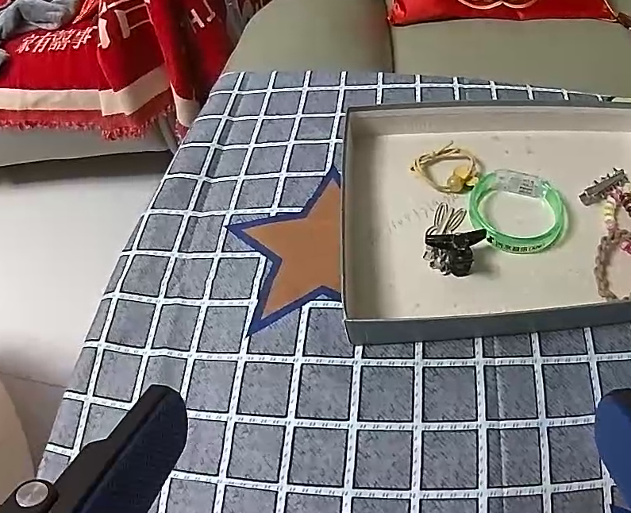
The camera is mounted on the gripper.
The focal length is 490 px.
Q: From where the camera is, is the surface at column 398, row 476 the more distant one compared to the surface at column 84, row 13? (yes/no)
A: no
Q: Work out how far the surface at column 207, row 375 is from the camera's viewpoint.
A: 32.4 centimetres
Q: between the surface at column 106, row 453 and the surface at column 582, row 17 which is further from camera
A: the surface at column 582, row 17
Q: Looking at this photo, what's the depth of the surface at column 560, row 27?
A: 68.2 centimetres
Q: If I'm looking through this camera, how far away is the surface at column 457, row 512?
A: 24.4 centimetres
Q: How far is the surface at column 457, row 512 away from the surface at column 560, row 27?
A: 76.4 centimetres
